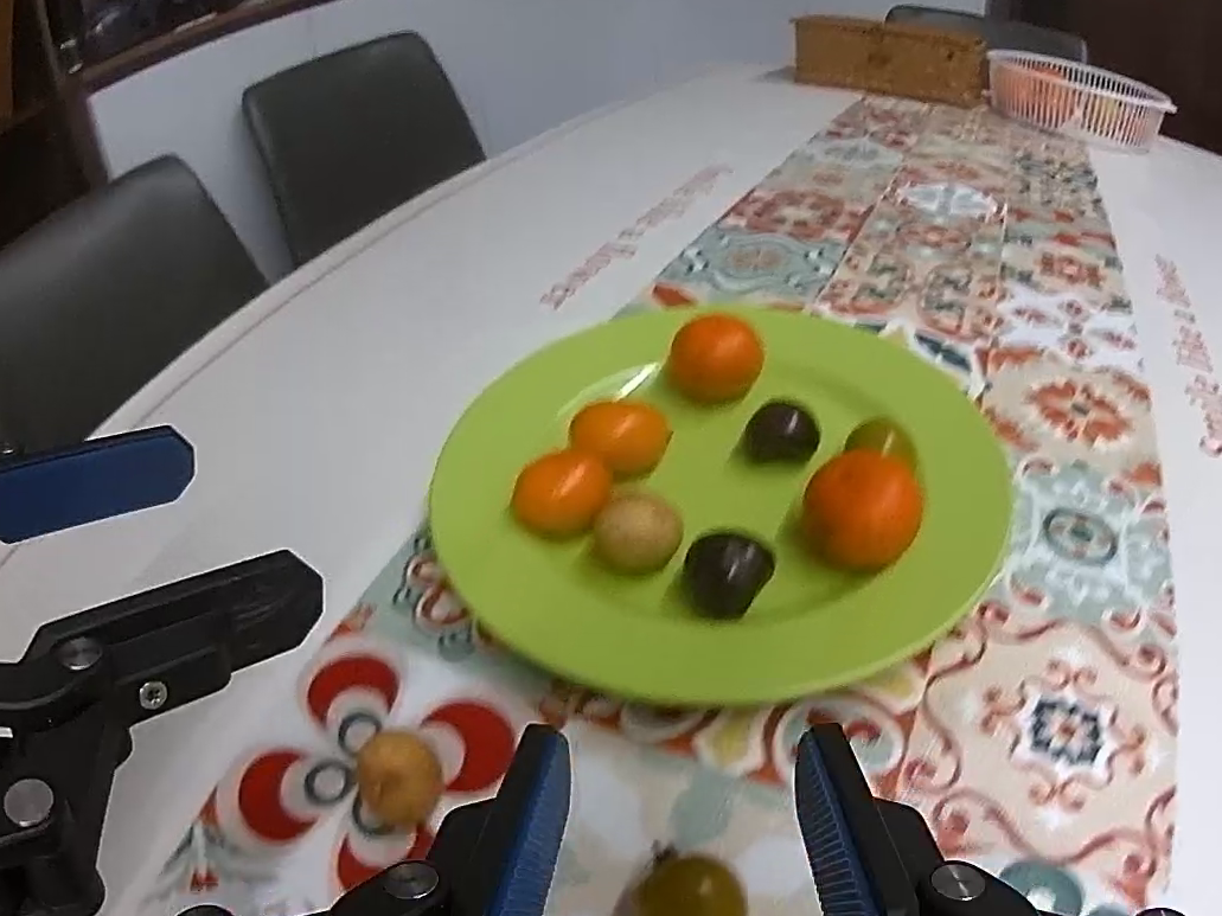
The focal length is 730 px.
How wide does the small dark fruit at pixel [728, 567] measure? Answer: Looks like 1.0 inches.
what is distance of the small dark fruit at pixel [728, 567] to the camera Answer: Roughly 8.8 inches.
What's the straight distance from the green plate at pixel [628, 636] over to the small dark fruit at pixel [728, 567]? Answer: I'd say 1.5 inches.
